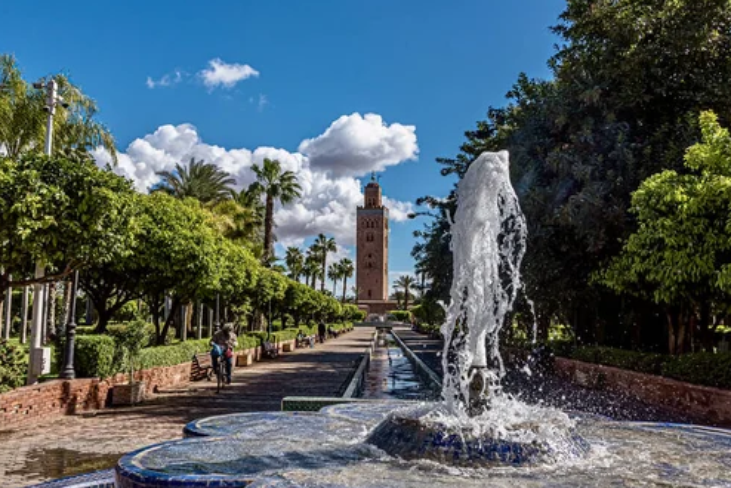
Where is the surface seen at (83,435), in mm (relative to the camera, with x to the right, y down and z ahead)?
(-4036, 2745, 9015)

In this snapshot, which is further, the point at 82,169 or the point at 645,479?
the point at 82,169

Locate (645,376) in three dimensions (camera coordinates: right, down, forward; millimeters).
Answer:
(6076, 2878, 14158)

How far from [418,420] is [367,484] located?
110 cm

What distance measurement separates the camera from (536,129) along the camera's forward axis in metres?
18.0

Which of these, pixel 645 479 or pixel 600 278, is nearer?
pixel 645 479

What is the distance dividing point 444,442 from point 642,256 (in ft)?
30.1

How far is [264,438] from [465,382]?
1782 millimetres

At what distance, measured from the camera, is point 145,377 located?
45.8 ft

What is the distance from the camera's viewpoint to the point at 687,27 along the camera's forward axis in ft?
48.2

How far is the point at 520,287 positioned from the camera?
18403mm

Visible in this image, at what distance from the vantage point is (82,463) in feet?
23.8

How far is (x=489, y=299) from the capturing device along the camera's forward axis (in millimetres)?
6495

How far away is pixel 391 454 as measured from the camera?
481 centimetres

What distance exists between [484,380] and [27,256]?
7.80m

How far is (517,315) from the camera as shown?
984 inches

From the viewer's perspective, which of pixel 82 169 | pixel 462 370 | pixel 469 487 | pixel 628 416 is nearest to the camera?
pixel 469 487

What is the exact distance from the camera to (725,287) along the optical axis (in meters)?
10.5

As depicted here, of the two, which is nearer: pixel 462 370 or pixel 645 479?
pixel 645 479

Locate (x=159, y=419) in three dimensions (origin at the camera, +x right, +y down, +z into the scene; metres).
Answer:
(-3.46, 2.94, 10.61)

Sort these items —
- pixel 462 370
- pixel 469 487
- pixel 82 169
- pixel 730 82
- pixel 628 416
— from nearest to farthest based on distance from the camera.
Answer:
pixel 469 487, pixel 462 370, pixel 82 169, pixel 628 416, pixel 730 82

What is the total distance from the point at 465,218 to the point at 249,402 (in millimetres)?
7894

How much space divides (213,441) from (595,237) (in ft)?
36.9
